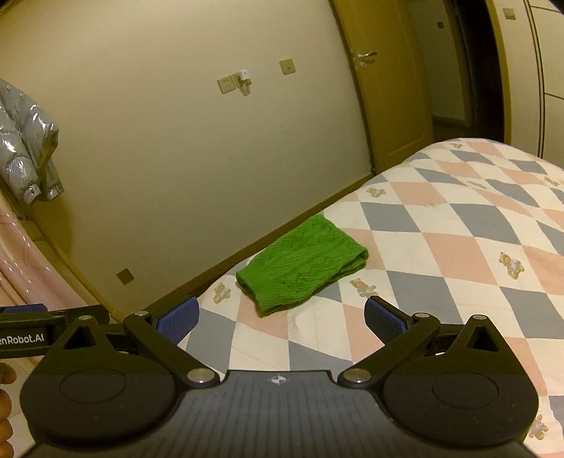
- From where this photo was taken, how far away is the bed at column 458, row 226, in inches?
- roughly 22.0 in
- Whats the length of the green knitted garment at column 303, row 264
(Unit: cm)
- roughly 27.6 cm
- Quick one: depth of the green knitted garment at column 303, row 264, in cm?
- roughly 60.5 cm
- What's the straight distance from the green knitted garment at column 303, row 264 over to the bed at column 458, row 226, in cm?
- roughly 41.3 cm
